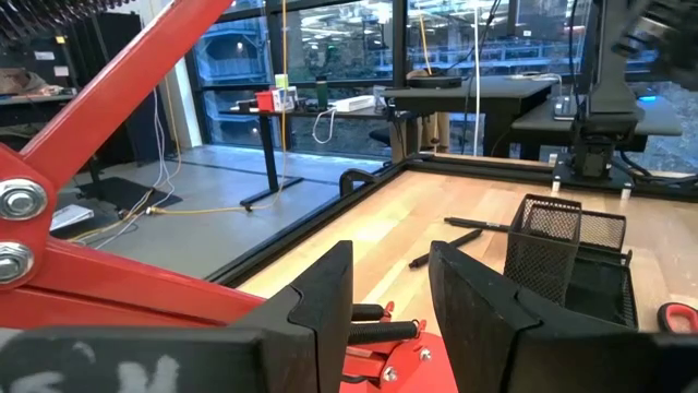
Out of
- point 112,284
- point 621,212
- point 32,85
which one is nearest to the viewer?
point 112,284

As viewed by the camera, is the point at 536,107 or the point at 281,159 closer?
the point at 536,107

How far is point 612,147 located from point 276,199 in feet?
8.675

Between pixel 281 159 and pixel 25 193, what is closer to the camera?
pixel 25 193

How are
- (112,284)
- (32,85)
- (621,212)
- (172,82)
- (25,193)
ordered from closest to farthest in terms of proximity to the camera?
(25,193) < (112,284) < (621,212) < (32,85) < (172,82)

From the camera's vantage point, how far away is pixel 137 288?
0.341 feet

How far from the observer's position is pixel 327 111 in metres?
2.115

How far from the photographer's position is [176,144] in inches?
167.09

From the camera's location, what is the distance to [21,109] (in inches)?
115.36

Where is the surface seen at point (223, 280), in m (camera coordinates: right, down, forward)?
(-0.145, 0.090, 0.395)

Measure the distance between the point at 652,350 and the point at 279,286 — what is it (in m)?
0.394

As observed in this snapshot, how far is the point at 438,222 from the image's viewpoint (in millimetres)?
565

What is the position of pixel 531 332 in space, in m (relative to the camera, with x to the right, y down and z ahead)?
(0.029, 0.021, 0.056)

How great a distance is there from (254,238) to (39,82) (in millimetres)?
2503

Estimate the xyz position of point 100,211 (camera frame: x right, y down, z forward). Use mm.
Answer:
(-2109, 99, 2936)

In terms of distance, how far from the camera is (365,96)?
2156 millimetres

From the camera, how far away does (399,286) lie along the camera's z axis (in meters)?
0.398

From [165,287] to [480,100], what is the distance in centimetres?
101.0

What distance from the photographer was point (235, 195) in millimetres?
3028

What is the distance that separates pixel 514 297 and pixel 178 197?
11.091 ft

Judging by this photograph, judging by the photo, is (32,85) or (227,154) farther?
(227,154)

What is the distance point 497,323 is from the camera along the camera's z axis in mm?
63

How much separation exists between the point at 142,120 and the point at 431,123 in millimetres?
3103
